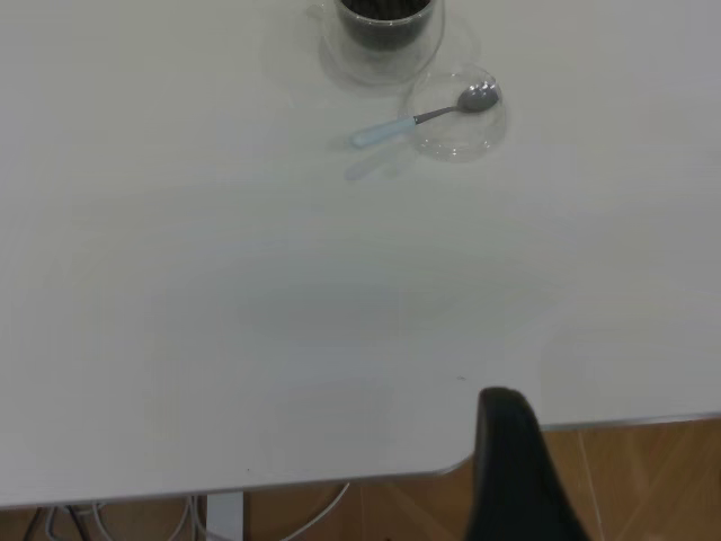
(1) What's the range from the camera to the spot at (x=693, y=512)? A rough figure will do.
Solution: Roughly 1.22 m from the viewpoint.
(2) Could you estimate how far the spoon at (x=421, y=115) is from the camera? A rough figure will do.
Solution: Estimated at 0.58 m.
(3) depth check: the spot at (x=99, y=211) vs the spot at (x=158, y=514), which is farther
Solution: The spot at (x=158, y=514) is the more distant one.
(4) How far apart are the spoon at (x=421, y=115) and the spot at (x=174, y=173) in real space, point to point? A rough figure will do.
Solution: They're about 0.21 m apart.
(5) From where this photo was taken, how far away is the spot at (x=220, y=500)? A rough figure will do.
Solution: 1.23 m from the camera.
